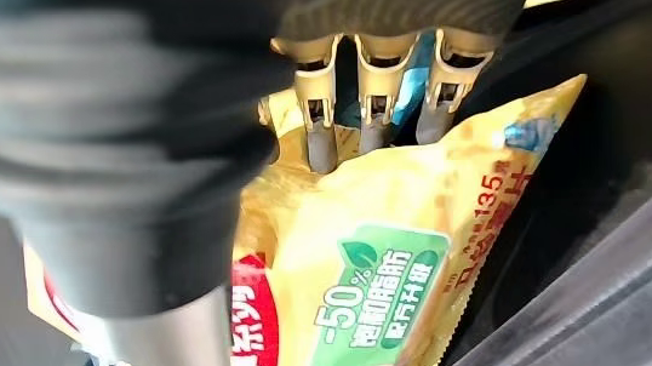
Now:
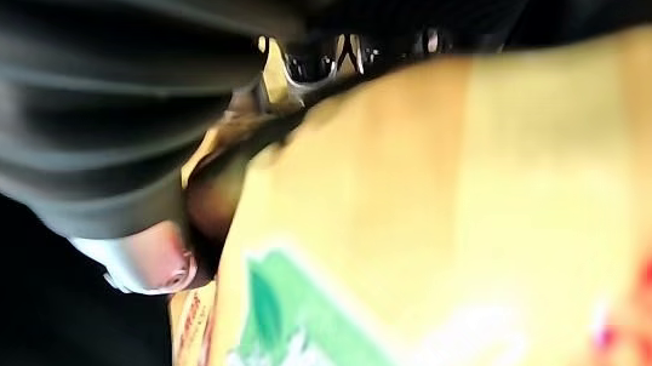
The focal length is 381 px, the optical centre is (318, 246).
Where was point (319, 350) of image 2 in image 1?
moved
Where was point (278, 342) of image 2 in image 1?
moved
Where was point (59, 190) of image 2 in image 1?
moved
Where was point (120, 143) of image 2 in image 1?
moved
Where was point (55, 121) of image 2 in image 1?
moved
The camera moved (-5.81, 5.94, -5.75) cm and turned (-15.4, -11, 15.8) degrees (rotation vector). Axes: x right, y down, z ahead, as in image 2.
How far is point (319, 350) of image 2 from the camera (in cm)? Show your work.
Same point in image 1: it moved, so can't triangulate
Depth ≈ 8.3 cm
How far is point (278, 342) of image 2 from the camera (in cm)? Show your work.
Same point in image 1: it moved, so can't triangulate
Depth ≈ 8.9 cm
